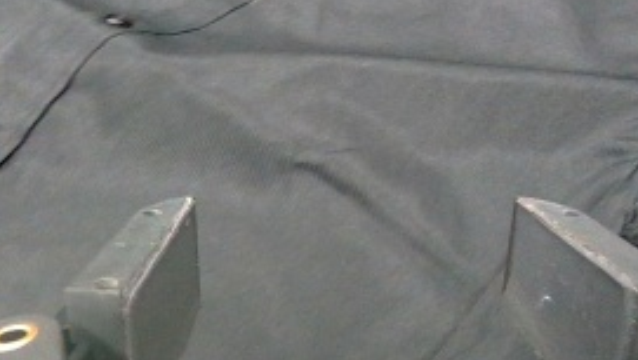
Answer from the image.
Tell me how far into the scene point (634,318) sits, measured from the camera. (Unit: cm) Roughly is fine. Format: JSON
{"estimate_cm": 7}
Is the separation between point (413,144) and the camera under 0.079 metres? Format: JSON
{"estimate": false}
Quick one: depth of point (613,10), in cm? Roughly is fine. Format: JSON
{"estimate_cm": 24}
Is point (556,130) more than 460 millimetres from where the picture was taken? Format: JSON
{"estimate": false}
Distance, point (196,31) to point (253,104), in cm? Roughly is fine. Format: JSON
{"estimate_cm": 6}
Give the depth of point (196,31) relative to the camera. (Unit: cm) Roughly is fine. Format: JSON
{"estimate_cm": 23}
